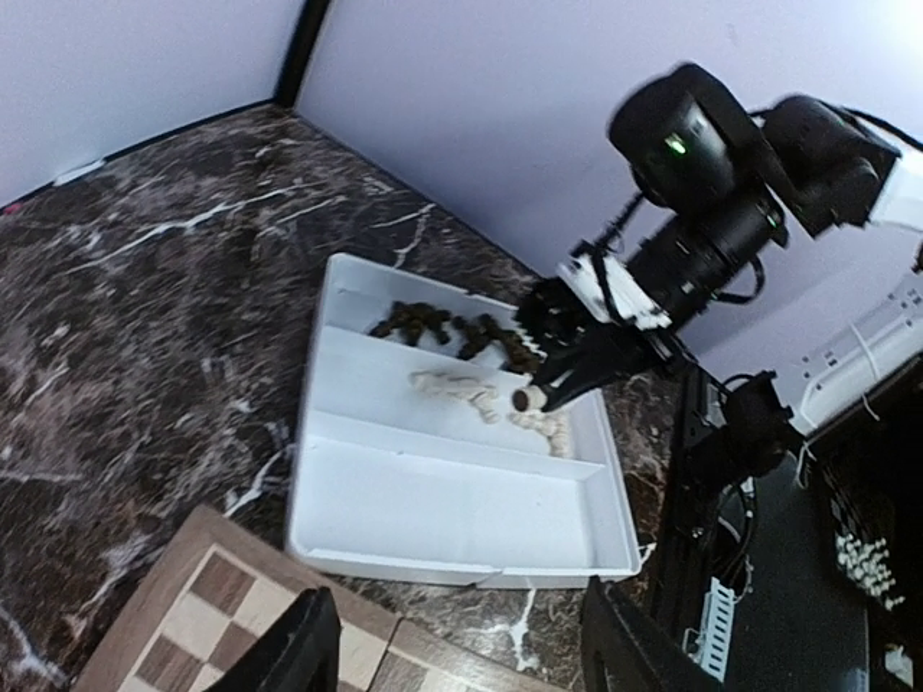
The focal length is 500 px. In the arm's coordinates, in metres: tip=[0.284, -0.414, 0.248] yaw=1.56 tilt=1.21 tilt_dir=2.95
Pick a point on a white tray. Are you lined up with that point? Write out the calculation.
White tray: pixel (411, 490)
Where the gripper would land, going straight down: (296, 675)
Offset right in the picture ≈ 0.068 m
Offset up in the picture ≈ 0.146 m
Picture right, in the arm's axes = (cos(yaw), sin(yaw)) = (cos(1.56), sin(1.56)) = (0.011, 1.000)
Picture up, in the arm's axes = (-sin(yaw), cos(yaw)) = (-1.000, 0.011)
Move = offset right × picture right + offset up × picture up = 0.068 × (0.011, 1.000) + 0.146 × (-1.000, 0.011) = (-0.145, 0.070) m
Target = tip + move = (0.284, -0.414) + (-0.145, 0.070) = (0.139, -0.344) m
Distance to move = √((-0.145)² + 0.070²) = 0.161 m
Lined up (within 0.02 m)? 0.161 ≥ 0.02, so no
